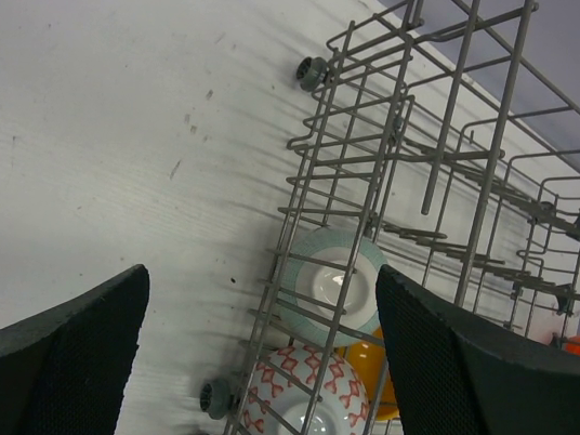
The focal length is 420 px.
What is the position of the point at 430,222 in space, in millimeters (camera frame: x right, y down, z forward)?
(185, 6, 560)

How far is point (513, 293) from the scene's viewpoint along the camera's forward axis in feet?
2.189

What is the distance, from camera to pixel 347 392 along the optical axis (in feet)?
1.141

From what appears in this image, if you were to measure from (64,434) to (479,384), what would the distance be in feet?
0.279

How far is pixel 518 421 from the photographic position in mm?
64

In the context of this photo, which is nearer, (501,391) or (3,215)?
(501,391)

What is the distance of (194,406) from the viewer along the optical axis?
1.298ft

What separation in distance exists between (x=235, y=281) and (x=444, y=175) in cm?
32.7

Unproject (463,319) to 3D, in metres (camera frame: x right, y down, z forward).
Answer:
(0.038, 0.022, 0.093)

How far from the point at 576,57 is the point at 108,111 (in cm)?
52.7

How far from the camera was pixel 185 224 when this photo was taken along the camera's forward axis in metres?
0.388

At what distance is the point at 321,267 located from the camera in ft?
1.136

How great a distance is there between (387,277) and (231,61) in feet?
1.101

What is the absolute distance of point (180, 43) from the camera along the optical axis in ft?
1.247

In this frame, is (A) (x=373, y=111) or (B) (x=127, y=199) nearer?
(B) (x=127, y=199)

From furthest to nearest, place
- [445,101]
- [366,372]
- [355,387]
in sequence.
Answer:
[445,101] → [366,372] → [355,387]

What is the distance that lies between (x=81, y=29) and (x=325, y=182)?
27.0 cm

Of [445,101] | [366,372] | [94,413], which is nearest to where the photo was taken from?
[94,413]

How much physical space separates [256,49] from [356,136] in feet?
0.490

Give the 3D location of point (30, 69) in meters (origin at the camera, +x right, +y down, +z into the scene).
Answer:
(-0.200, -0.114, 0.319)

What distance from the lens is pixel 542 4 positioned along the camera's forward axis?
17.41 inches

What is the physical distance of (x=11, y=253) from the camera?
0.315 meters

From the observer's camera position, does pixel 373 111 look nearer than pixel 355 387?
No
